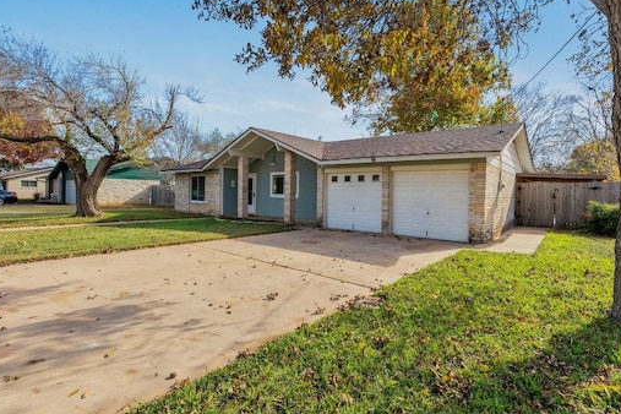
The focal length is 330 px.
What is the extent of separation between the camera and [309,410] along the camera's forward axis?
8.42ft

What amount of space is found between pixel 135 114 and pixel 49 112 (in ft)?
9.65

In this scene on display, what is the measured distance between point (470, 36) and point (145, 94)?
14.7 m

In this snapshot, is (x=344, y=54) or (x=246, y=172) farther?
(x=246, y=172)

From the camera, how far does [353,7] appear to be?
197 inches

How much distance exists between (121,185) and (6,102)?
1510 cm

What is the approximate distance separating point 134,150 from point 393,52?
14.0m

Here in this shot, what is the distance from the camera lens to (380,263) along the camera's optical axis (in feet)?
23.7

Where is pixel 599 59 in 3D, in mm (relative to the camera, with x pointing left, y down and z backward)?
(-5599, -2853, -5764)

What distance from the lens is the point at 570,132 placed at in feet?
80.1

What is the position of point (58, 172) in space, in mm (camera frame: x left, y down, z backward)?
(21154, -3091, -30181)

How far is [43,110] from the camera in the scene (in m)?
13.8

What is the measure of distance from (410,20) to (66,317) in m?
6.49

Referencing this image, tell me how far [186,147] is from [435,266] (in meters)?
31.5

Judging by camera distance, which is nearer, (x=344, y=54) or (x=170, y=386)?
(x=170, y=386)

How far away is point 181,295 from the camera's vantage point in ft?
17.4

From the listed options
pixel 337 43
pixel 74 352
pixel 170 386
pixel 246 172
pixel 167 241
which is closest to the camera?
pixel 170 386

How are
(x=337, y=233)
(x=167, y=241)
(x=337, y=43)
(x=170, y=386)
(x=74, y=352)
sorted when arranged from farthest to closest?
(x=337, y=233)
(x=167, y=241)
(x=337, y=43)
(x=74, y=352)
(x=170, y=386)

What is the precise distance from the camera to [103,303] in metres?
5.03

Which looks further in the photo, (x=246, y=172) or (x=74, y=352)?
(x=246, y=172)

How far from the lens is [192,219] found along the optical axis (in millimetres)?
16671

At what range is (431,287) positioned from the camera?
17.4 feet

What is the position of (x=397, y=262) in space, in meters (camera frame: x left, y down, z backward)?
(-1.96, 1.22, -7.29)
